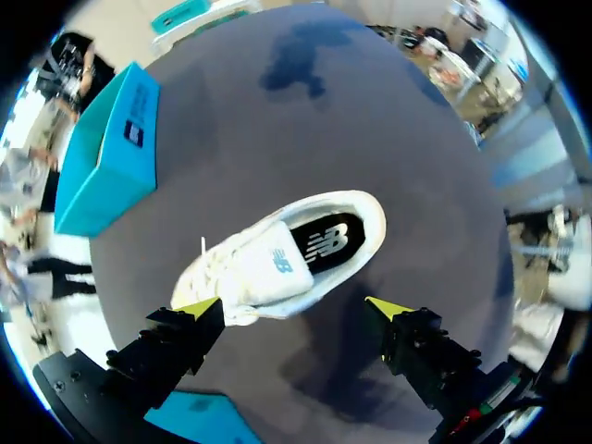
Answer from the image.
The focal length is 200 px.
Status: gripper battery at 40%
The point at 342,81 is further than the shoe at pixel 278,262 by how much? about 13.4 cm
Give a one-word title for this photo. Sneaker
depth check: the point at 439,128 vs the point at 276,72, which is farther the point at 276,72
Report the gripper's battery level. The gripper's battery is at 40%.
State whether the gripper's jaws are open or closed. The gripper's jaws are open.
Say the depth of the point at 454,247. about 23.9 cm
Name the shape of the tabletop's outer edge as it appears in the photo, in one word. Rounded
